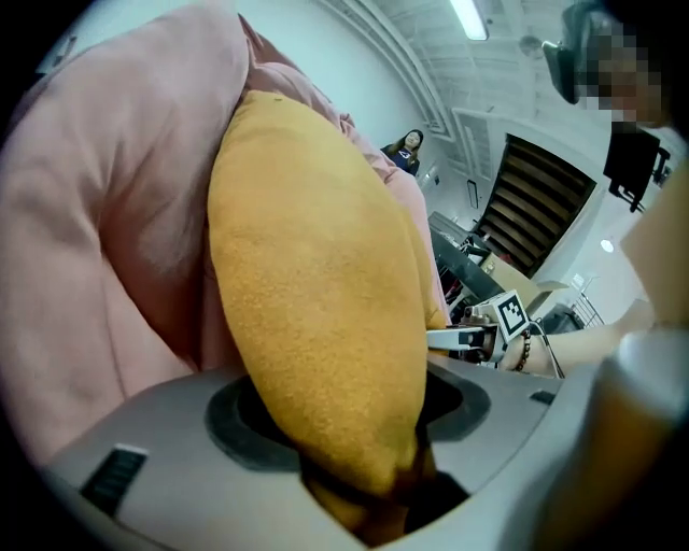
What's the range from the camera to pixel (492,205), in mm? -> 2122 mm
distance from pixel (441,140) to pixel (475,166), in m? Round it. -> 0.81 m
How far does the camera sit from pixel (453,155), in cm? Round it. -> 259 cm
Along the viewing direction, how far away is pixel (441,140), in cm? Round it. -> 237 cm
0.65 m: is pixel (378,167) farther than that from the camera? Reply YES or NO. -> NO
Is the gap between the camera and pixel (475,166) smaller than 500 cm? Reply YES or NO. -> YES
